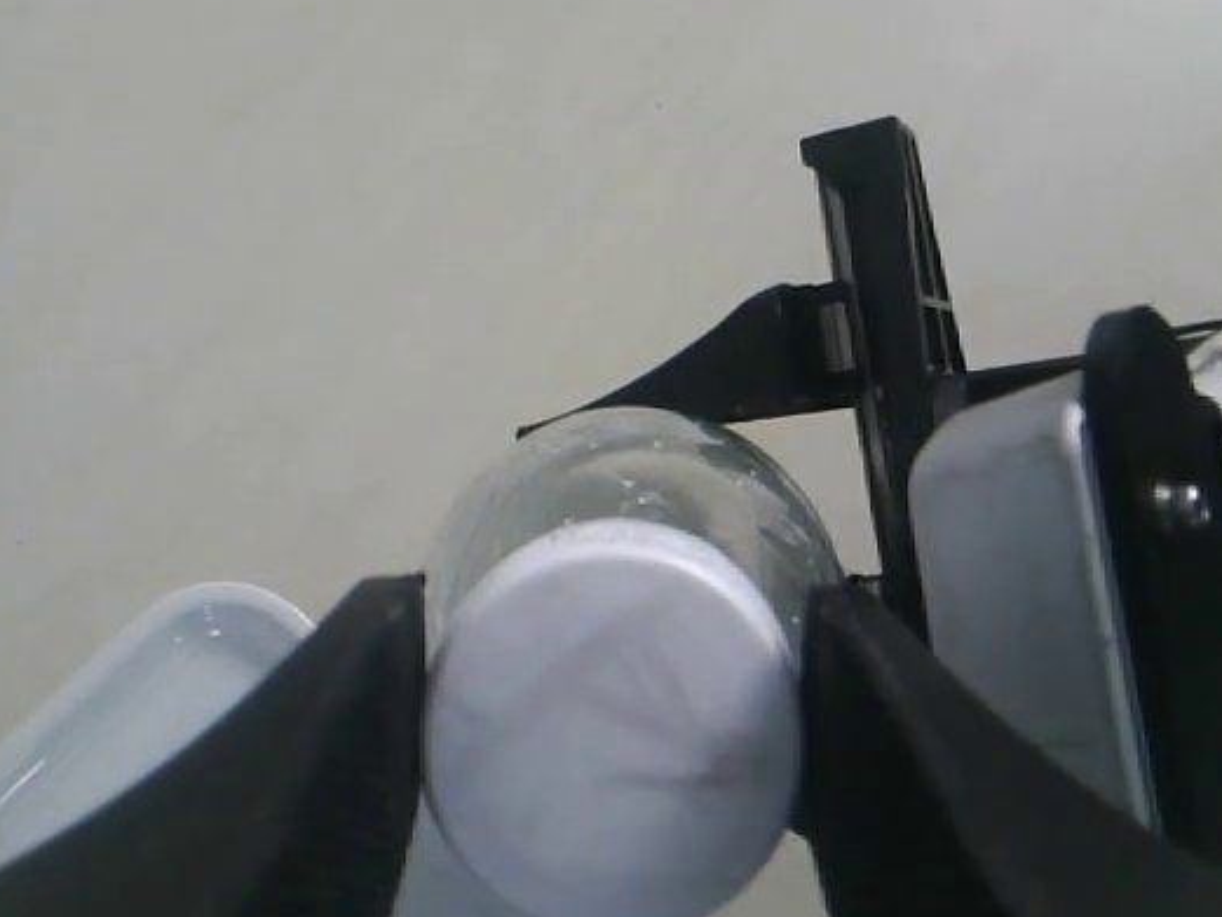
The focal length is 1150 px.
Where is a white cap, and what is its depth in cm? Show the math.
Pixel: (613, 728)
Endpoints: (428, 730), (798, 730)
Apparent size = 798 − 428 = 370 px
Physical size ≈ 3.2 cm
Depth = focal length × physical size ÷ apparent size = 1150 × 3.2 ÷ 370 = 9.9 cm
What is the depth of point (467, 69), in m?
0.384
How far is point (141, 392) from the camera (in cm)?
35.2
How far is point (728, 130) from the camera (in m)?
0.386
